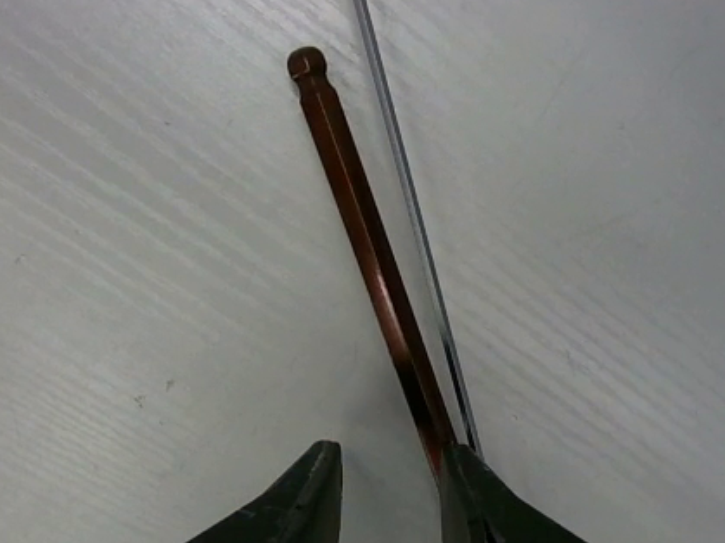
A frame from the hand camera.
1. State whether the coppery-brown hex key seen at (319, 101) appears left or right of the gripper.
Left.
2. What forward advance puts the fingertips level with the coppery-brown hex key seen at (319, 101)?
0.052 meters.
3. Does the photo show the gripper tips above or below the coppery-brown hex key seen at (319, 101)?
Below.
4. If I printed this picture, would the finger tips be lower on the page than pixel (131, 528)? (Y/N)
N.
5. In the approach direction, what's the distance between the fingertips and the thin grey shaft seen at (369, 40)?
0.063 meters.
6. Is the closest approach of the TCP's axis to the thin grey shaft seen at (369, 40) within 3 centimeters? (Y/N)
N.
